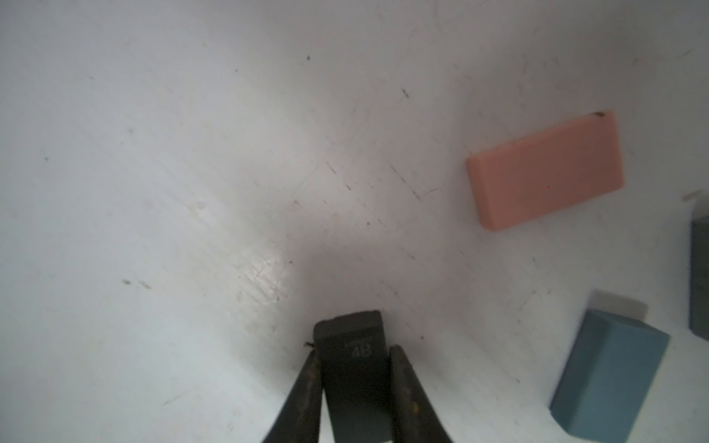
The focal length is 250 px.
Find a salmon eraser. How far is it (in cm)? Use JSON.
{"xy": [559, 167], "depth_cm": 7.4}
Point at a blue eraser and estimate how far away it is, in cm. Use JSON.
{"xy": [619, 346], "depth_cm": 8.2}
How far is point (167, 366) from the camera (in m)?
0.09
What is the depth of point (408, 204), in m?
0.08
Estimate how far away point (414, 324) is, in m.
0.09
